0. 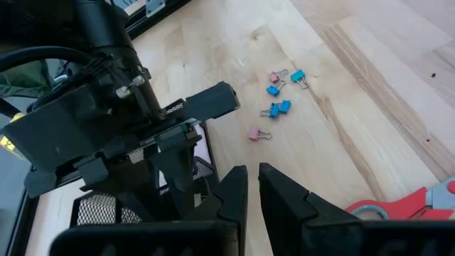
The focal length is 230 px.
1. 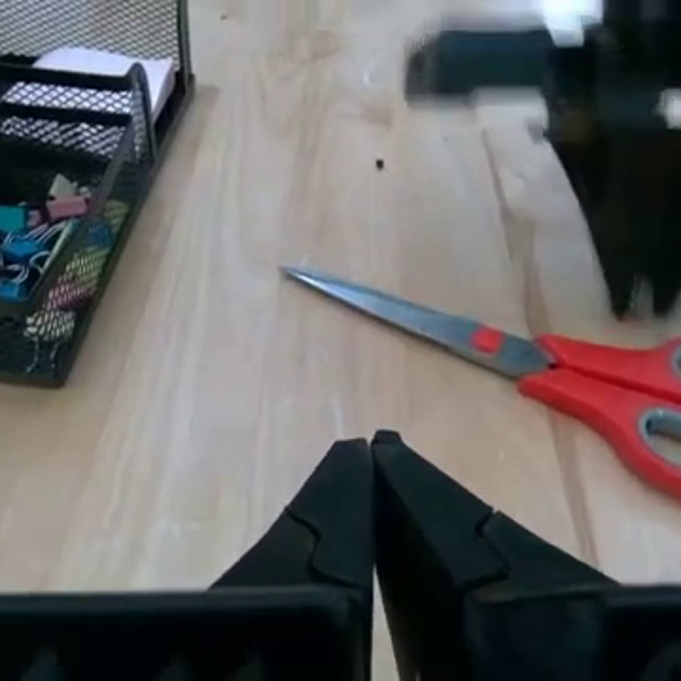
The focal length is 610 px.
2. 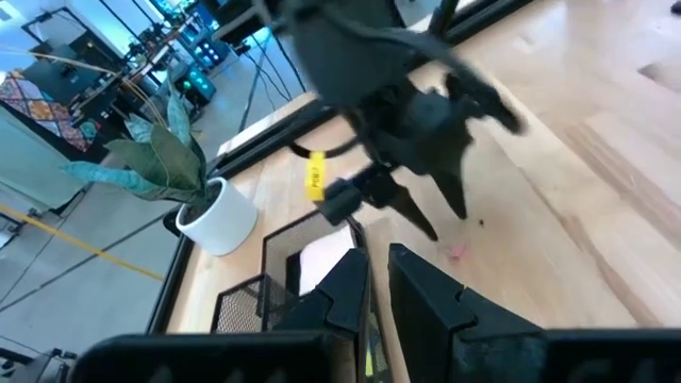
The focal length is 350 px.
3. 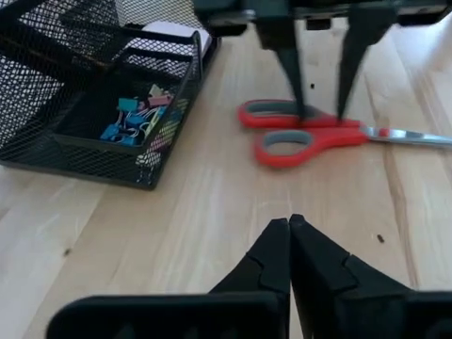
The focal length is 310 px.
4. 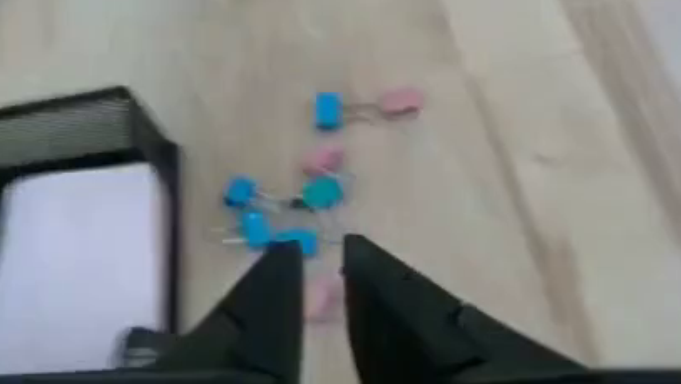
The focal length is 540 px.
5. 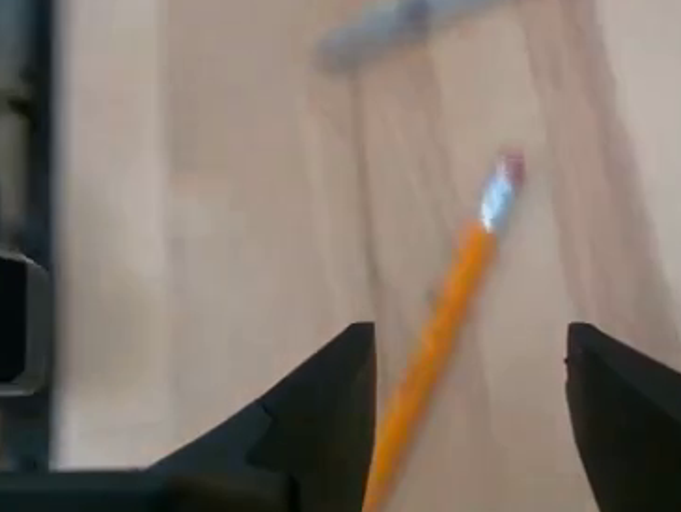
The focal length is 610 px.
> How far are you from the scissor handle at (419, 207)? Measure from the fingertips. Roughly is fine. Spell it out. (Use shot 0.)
One hundred fifty-seven millimetres
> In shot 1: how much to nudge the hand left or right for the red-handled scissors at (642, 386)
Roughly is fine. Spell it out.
Right by one hundred four millimetres
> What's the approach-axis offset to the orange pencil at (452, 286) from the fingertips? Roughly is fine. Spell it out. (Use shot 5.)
Fifty-one millimetres
